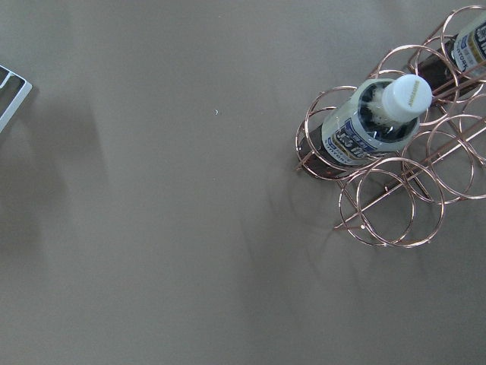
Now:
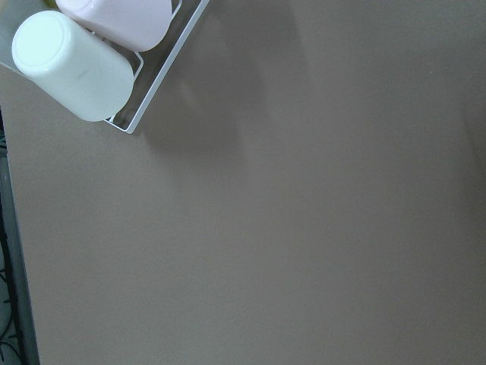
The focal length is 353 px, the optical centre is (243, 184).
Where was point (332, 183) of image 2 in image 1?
[124, 280]
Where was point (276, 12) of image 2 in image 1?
[79, 120]
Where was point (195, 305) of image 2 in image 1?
out of view
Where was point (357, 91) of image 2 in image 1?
[149, 195]
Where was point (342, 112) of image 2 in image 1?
[135, 213]
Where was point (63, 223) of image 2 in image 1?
out of view
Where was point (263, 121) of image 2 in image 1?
[62, 221]
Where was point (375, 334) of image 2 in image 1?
out of view
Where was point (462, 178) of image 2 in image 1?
[237, 273]
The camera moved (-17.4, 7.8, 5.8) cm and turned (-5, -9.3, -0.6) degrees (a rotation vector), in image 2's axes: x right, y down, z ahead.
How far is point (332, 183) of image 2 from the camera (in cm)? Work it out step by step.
Match in image 1: (124, 280)
Lens distortion: small
Corrected for the turn = (124, 280) rotated by (5, 9.3, 0.6) degrees = (186, 244)
Disparity in x = 186 - 332 = -146 px
Pixels from centre = 186 - 243 = -57 px
Depth = (focal length * move right - pixels from centre * move ahead) / disparity = (353 * (-17.4) - (-57) * 5.8) / (-146) = (-6142.2 - (-330.6)) / (-146) = -5811.6 / (-146) = 39.8 cm
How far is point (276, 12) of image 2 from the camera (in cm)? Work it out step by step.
Match in image 1: (79, 120)
Lens distortion: small
Corrected for the turn = (79, 120) rotated by (5, 9.3, 0.6) degrees = (143, 91)
Disparity in x = 143 - 276 = -133 px
Pixels from centre = 143 - 243 = -100 px
Depth = (focal length * move right - pixels from centre * move ahead) / disparity = (353 * (-17.4) - (-100) * 5.8) / (-133) = (-6142.2 - (-580)) / (-133) = -5562.2 / (-133) = 41.8 cm
